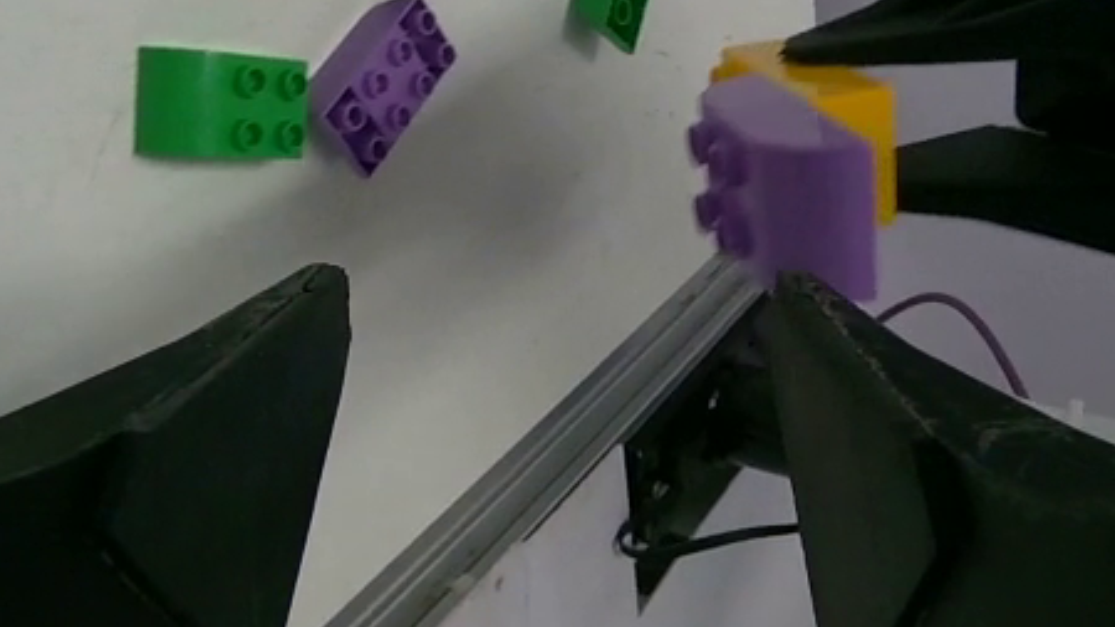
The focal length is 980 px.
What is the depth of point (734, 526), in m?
0.694
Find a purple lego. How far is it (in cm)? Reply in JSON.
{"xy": [794, 184], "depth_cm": 18.2}
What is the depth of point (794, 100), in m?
0.207
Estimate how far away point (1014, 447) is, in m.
0.080
